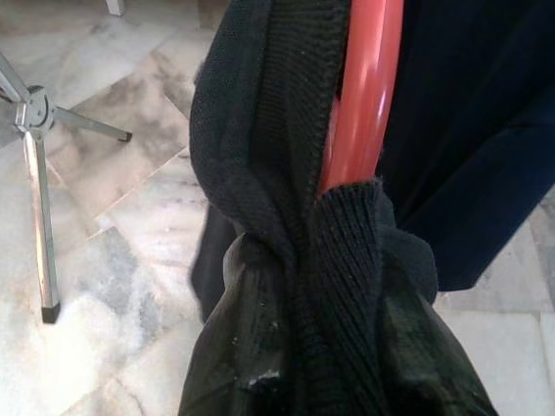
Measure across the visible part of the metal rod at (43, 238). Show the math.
Physical size: about 34.8 cm
Edges: (32, 134), (53, 322)
Size in the image = sqrt((53 - 32)^2 + (322 - 134)^2) = 189 px
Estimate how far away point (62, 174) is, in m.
0.919
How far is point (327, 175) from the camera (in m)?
0.070
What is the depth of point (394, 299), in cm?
6.4
